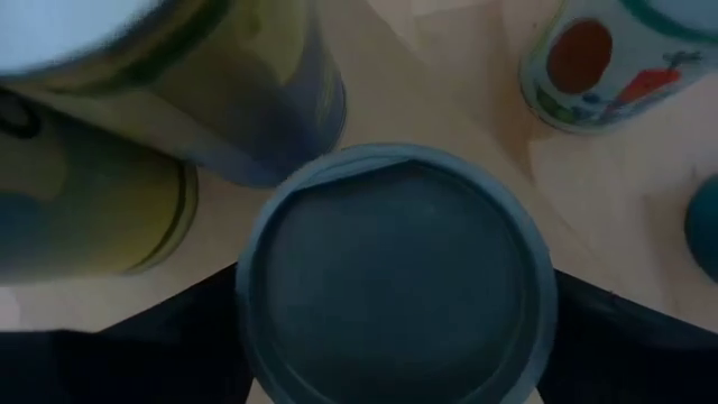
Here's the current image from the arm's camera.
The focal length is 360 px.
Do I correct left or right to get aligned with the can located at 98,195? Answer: Left
